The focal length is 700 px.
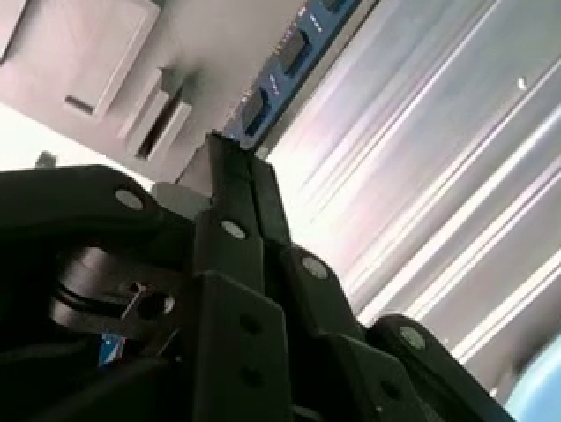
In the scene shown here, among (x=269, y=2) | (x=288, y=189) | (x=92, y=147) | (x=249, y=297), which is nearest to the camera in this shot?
(x=249, y=297)

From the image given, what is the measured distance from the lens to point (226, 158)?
15.9 cm

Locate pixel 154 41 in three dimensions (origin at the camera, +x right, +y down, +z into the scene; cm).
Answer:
(-5.2, -6.9, 28.3)

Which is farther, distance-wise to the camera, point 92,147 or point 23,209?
point 92,147

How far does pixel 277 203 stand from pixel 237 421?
8.1 cm

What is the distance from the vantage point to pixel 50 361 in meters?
0.101

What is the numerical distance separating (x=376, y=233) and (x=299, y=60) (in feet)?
0.618

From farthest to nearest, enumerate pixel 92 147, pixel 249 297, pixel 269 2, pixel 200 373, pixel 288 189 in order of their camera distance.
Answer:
pixel 288 189
pixel 92 147
pixel 269 2
pixel 249 297
pixel 200 373

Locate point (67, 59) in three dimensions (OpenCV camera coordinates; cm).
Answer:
(-8.8, -6.3, 28.3)

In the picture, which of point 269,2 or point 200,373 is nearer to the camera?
point 200,373

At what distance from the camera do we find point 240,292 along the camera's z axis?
0.103m

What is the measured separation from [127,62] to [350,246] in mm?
142

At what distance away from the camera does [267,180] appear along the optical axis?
16.0 centimetres

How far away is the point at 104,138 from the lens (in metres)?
0.302

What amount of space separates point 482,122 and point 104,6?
0.559 feet

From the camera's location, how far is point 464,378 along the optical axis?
12.4 cm

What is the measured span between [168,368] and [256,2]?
21.7cm

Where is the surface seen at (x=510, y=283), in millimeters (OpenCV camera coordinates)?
(114, 37, 368)

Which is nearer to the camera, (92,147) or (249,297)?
(249,297)

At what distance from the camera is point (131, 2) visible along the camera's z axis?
0.872 feet

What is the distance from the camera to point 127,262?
0.108 m

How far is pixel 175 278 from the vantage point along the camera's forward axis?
11.4 centimetres

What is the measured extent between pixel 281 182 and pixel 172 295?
216 millimetres
